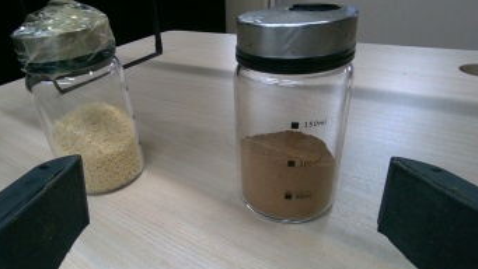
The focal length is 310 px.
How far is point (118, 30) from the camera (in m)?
1.148
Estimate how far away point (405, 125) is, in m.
0.254
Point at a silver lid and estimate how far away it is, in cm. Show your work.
Pixel: (303, 30)
Opposite edges: (237, 30), (355, 30)
Apparent size = 355 - 237 = 118 px
Actual size ~ 5.0 cm
Distance = focal length * actual size / apparent size = 310 * 5.0 / 118 = 13.1 cm
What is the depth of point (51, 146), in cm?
20.1
